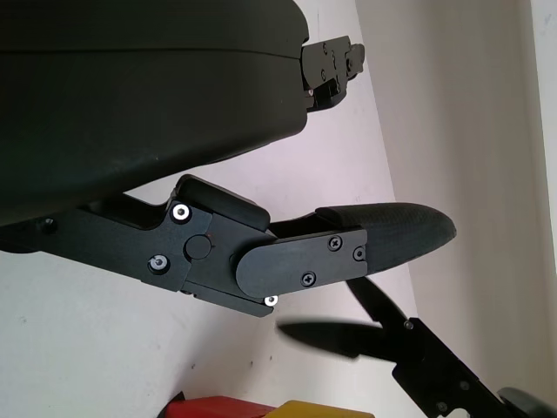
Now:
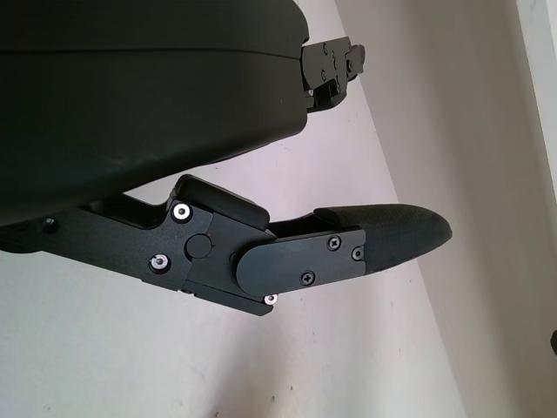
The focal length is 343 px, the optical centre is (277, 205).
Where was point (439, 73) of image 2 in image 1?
[448, 75]
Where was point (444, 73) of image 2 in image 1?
[452, 75]
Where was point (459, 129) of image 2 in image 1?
[461, 133]
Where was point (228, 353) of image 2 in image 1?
[211, 308]
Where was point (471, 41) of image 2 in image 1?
[483, 45]
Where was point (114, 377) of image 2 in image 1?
[93, 305]
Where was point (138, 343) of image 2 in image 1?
[122, 277]
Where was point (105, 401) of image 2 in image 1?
[82, 328]
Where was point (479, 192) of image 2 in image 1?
[474, 198]
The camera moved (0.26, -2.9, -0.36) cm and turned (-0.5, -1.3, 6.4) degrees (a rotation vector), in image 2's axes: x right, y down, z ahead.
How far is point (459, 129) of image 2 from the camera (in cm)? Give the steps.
Same point in image 1: (461, 133)
Lens distortion: small
Without the rotation = (461, 133) rotated by (0.5, 1.3, -6.4) degrees = (462, 108)
Parallax in y = 108 - 129 = -21 px
Pixels from centre = 108 - 205 = -97 px
Depth = (focal length * move down - pixels from centre * move ahead) / parallax = (343 * (-2.9) - (-97) * (-0.36)) / (-21) = (-994.7 - 34.92) / (-21) = -1029.62 / (-21) = 49.0 cm
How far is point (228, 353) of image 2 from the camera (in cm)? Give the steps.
Same point in image 1: (211, 308)
Lens distortion: small
Without the rotation = (211, 308) rotated by (0.5, 1.3, -6.4) degrees = (231, 311)
Parallax in y = 311 - 353 = -42 px
Pixels from centre = 311 - 205 = 106 px
Depth = (focal length * move down - pixels from centre * move ahead) / parallax = (343 * (-2.9) - 106 * (-0.36)) / (-42) = (-994.7 - (-38.16)) / (-42) = -956.54 / (-42) = 22.8 cm
